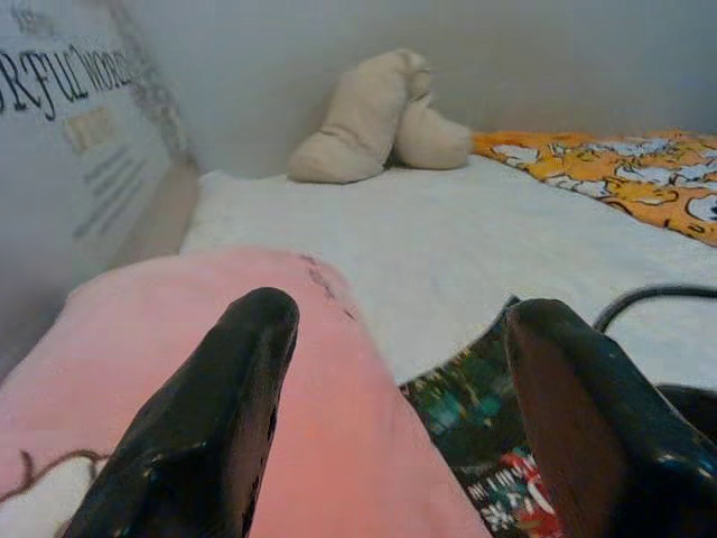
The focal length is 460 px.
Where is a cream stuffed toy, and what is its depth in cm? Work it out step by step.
Location: (379, 112)
Edges: (366, 61), (382, 169)
Apparent size = √((382 - 366)² + (169 - 61)²) = 109 px
Physical size ≈ 27.5 cm
Depth = focal length × physical size / apparent size = 460 × 27.5 / 109 = 116.1 cm
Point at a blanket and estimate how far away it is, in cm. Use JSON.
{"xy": [655, 176], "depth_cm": 102.4}
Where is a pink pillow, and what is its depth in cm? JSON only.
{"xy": [356, 470], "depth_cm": 20.8}
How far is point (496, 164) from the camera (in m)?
1.189
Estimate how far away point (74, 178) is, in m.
0.517
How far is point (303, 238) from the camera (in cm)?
79.3
